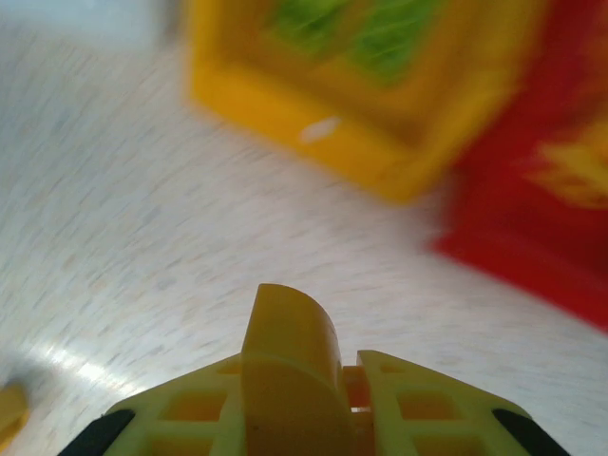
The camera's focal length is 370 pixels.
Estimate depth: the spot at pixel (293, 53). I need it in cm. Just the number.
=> 20.3
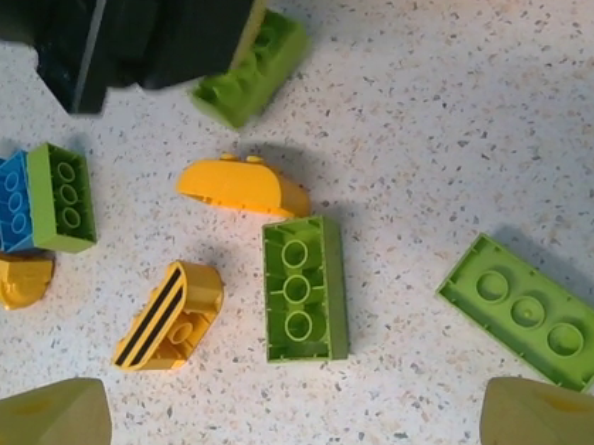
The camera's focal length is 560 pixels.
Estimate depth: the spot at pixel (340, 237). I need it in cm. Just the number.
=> 26.9
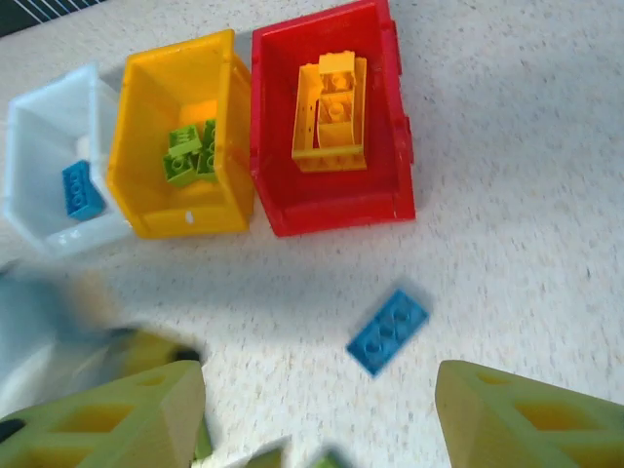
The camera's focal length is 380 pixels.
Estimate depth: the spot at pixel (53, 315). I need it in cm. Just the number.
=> 10.2
